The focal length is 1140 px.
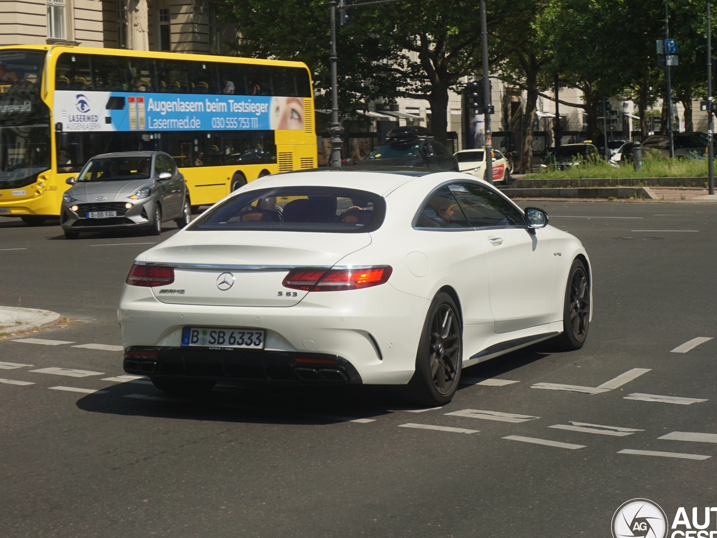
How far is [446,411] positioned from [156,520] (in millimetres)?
2329

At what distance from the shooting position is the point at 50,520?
448 cm

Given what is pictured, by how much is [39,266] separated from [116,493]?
11.3 m

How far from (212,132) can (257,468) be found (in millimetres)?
24963

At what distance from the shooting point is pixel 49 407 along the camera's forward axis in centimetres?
672

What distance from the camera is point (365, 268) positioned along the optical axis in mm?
5965

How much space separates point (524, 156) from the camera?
49.6 meters

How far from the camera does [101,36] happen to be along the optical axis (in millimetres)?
42069

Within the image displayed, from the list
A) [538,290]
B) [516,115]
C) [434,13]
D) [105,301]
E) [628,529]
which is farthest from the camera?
[516,115]

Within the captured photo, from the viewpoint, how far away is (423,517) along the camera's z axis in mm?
4429

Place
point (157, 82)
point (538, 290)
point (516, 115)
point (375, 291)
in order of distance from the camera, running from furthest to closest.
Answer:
point (516, 115) → point (157, 82) → point (538, 290) → point (375, 291)

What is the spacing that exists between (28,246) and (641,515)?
16647 millimetres

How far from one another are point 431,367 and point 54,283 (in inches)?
321

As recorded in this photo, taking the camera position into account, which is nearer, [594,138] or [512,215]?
[512,215]

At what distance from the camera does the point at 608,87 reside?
42.9 metres

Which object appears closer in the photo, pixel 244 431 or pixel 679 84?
pixel 244 431

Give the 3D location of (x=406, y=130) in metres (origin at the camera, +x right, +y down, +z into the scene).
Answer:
(1.73, -4.98, 41.05)

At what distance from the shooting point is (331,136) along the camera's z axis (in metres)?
39.2

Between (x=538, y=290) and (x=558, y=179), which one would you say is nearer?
(x=538, y=290)

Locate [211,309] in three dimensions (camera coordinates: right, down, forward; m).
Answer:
(-0.78, 0.21, 6.04)

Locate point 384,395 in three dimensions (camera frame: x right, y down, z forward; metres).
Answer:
(0.16, 0.77, 6.89)

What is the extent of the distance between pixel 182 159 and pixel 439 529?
989 inches

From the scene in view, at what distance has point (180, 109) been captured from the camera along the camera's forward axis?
28.5 meters
